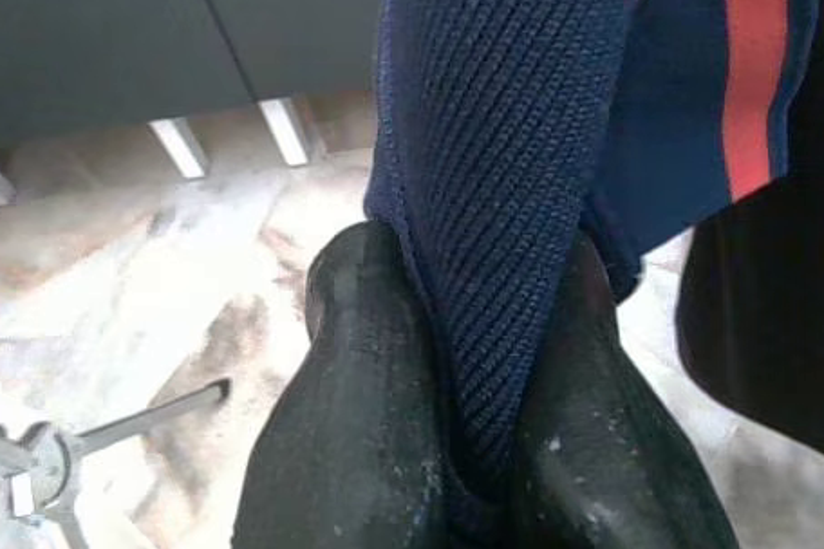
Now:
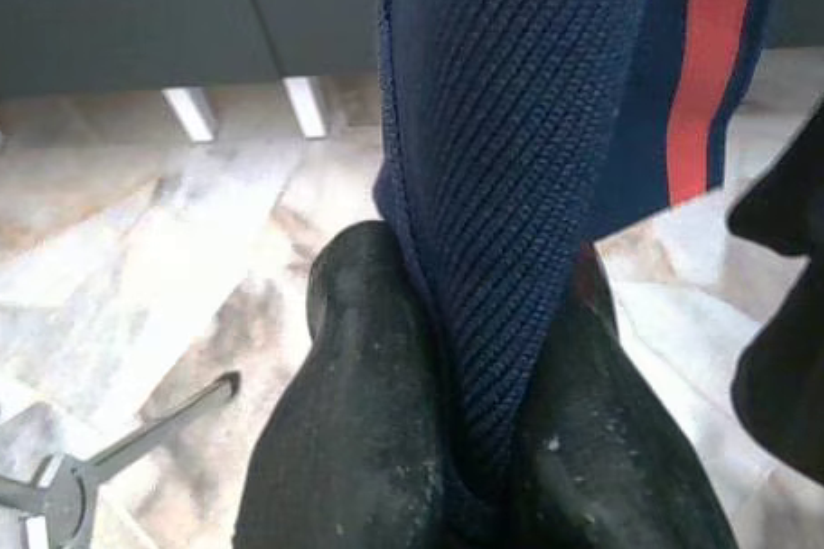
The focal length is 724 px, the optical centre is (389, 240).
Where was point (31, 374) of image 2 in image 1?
[37, 397]
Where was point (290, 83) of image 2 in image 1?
[269, 116]
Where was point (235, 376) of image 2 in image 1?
[225, 382]
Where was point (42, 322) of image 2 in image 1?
[48, 349]
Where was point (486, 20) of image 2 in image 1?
on the gripper
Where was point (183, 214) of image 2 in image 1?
[177, 242]
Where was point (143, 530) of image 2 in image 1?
[139, 530]
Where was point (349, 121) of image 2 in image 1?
[329, 149]
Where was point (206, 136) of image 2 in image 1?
[198, 173]
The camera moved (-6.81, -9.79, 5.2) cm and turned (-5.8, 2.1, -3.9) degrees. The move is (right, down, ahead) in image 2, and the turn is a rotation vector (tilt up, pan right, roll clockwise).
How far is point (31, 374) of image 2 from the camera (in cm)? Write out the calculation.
Same point in image 1: (37, 397)
Lens distortion: small
With the camera's turn undone = (37, 397) rotated by (5.8, -2.1, 3.9) degrees = (2, 299)
Disparity in y = 299 − 374 = -75 px
Pixels from centre = 299 − 240 = 59 px
Depth = (focal length × move down − pixels from centre × move ahead) / disparity = (724 × (-9.79) − 59 × 5.2) / (-75) = (-7087.96 − 306.8) / (-75) = -7394.76 / (-75) = 98.6 cm
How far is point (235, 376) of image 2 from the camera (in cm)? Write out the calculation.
Same point in image 1: (225, 382)
Lens distortion: small
With the camera's turn undone = (225, 382) rotated by (5.8, -2.1, 3.9) degrees = (193, 296)
Disparity in y = 296 − 376 = -80 px
Pixels from centre = 296 − 240 = 56 px
Depth = (focal length × move down − pixels from centre × move ahead) / disparity = (724 × (-9.79) − 56 × 5.2) / (-80) = (-7087.96 − 291.2) / (-80) = -7379.16 / (-80) = 92.2 cm
